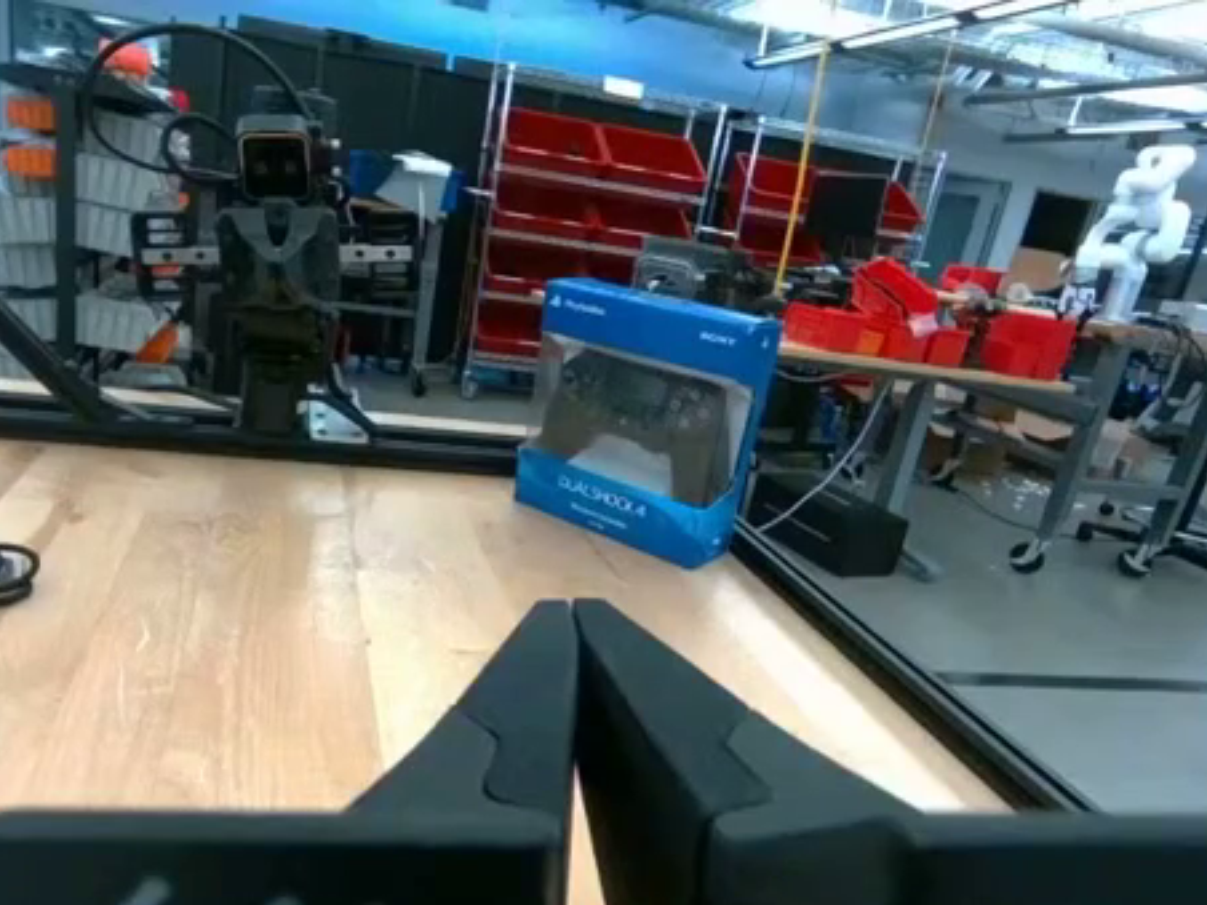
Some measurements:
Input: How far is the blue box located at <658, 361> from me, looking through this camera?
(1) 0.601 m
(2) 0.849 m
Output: 1
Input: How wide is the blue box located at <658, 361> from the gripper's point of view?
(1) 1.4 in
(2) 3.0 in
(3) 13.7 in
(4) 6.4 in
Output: 4
